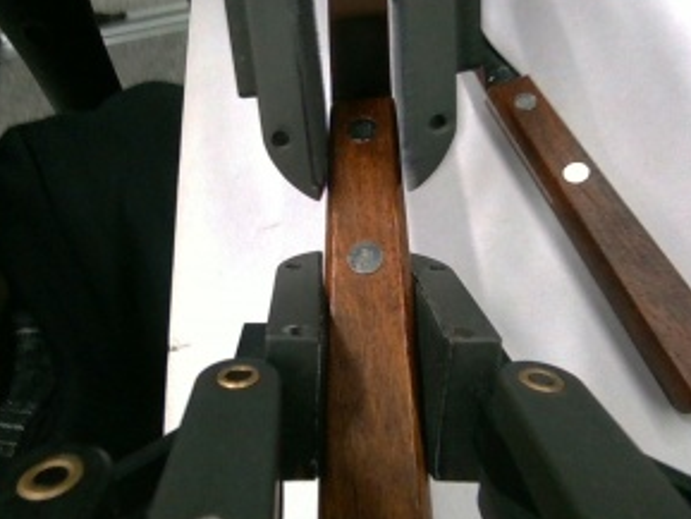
Please tell me the depth of pixel column 433, row 343 as seen from the camera. Answer in inches.
Answer:
2.7
So how far is pixel column 386, row 163 from pixel column 367, row 426? Answer in inches.
Answer:
1.8
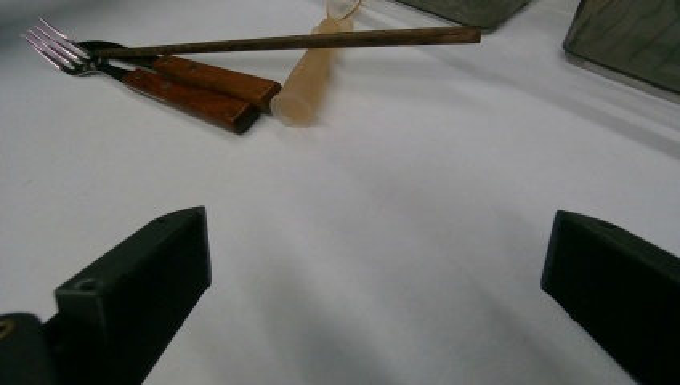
Please tell me the depth of pixel column 331, row 291 as seen from the camera. Answer in inches.
Answer:
4.7
So how far is pixel column 417, row 215 from pixel column 109, row 210? Answer in inches.
Answer:
5.4
